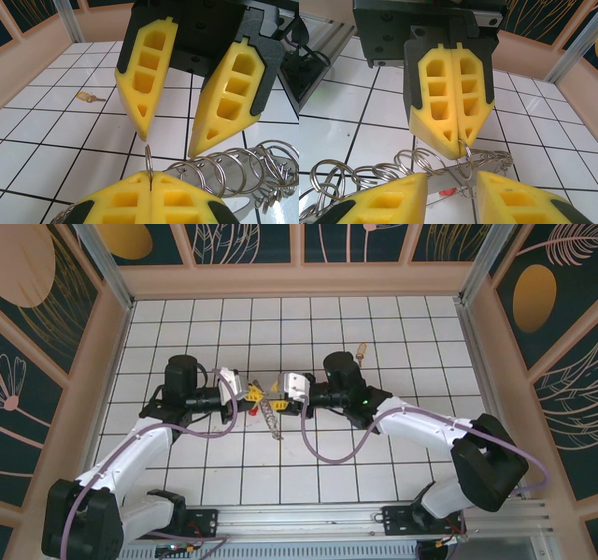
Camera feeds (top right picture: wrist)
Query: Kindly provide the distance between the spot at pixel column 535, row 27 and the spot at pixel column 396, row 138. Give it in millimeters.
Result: My estimate is 562mm.
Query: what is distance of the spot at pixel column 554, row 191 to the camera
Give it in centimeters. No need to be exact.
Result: Maybe 35cm.
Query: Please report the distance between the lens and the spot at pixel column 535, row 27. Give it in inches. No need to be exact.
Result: About 23in from the camera.
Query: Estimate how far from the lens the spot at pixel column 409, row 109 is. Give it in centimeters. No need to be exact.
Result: 10cm from the camera.
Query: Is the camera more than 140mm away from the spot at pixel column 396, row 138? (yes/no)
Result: Yes.
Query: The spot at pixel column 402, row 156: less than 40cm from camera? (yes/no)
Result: Yes.
